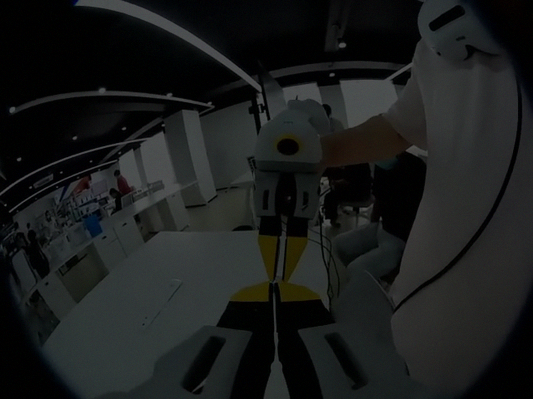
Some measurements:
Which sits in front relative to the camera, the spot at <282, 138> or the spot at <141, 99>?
It looks like the spot at <282, 138> is nearer.
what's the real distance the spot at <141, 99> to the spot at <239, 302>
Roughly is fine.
That's roughly 4213mm.
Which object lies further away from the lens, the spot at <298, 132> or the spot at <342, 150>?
I'd go with the spot at <342, 150>.
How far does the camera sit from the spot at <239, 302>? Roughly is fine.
I'd say 76mm.
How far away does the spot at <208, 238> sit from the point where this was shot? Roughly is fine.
Roughly 987mm.
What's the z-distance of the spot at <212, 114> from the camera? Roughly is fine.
It's roughly 4672mm from the lens.
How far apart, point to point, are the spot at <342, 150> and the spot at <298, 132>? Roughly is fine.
Roughly 158mm in a straight line.
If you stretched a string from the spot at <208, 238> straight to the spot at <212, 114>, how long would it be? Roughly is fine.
About 4838mm, straight-line.
